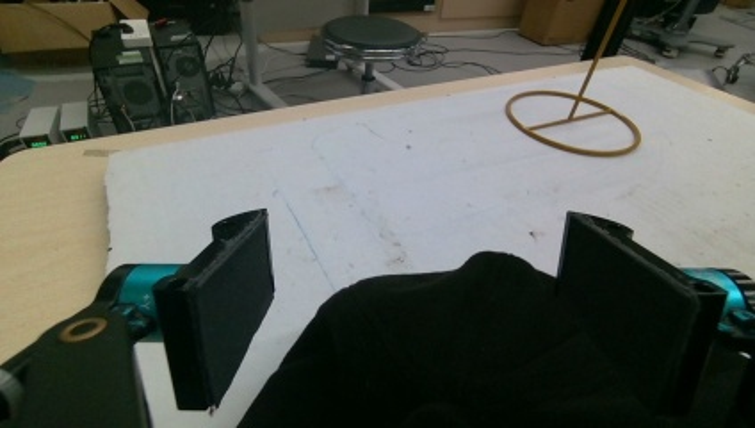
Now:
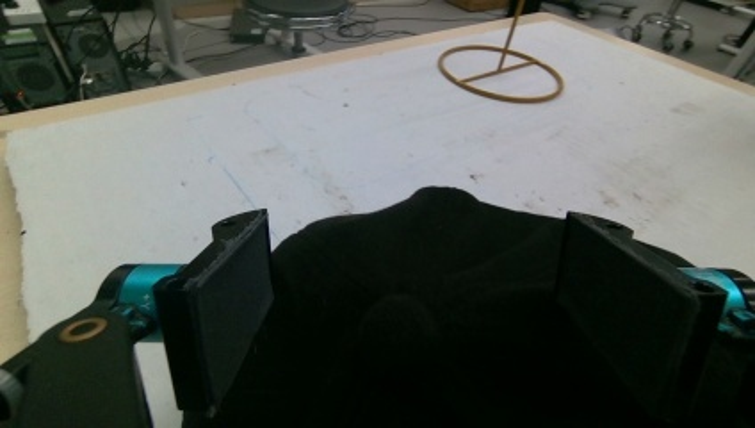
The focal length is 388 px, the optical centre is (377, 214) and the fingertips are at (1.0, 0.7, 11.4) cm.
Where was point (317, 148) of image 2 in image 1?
[376, 190]
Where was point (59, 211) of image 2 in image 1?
[140, 231]
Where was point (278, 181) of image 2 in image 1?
[336, 220]
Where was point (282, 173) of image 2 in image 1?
[340, 213]
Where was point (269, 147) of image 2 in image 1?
[331, 185]
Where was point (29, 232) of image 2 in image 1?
[114, 249]
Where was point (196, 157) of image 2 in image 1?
[263, 190]
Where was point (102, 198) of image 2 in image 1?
[177, 223]
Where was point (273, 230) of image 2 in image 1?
[327, 271]
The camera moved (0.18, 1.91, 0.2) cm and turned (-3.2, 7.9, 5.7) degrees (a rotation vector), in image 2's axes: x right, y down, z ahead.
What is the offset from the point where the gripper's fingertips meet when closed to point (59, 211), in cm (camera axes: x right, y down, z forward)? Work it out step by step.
Match in image 1: (140, 231)
Lens distortion: small
With the camera's turn undone = (140, 231) rotated by (3.2, -7.9, -5.7) degrees = (62, 239)
Parallax in y = 239 - 211 = 28 px
Pixels from centre = 239 - 214 = 25 px
Depth = (focal length · move down - pixels from centre · move ahead) / parallax = (388 · 1.91 - 25 · 0.2) / 28 = (741.08 - 5) / 28 = 736.08 / 28 = 26.3 cm
Right of the camera ≈ -21.8 cm
Down from the camera ≈ -0.2 cm
Offset = (right, down, depth) - fingertips = (-21.8, -0.2, 26.3) - (1.0, 0.7, 11.4) = (-22.8, -0.9, 14.9) cm
If I closed now, would that point be between the fingertips? no
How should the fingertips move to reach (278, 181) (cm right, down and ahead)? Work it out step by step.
Match in image 1: (336, 220)
Lens distortion: small
With the camera's turn undone = (336, 220) rotated by (3.2, -7.9, -5.7) degrees = (281, 205)
Parallax in y = 205 - 181 = 24 px
Pixels from centre = 205 - 214 = -9 px
Depth = (focal length · move down - pixels from centre · move ahead) / parallax = (388 · 1.91 - (-9) · 0.2) / 24 = (741.08 - (-1.8)) / 24 = 742.88 / 24 = 31.0 cm
Right of the camera = (x - centre x) · depth / focal length = (278 - 377) · 31.0 / 388 = -7.9 cm
Down from the camera = (y - centre y) · depth / focal length = (181 - 214) · 31.0 / 388 = -2.6 cm
Offset = (right, down, depth) - fingertips = (-7.9, -2.6, 31.0) - (1.0, 0.7, 11.4) = (-8.9, -3.3, 19.6) cm
If I closed now, would that point be between the fingertips? no
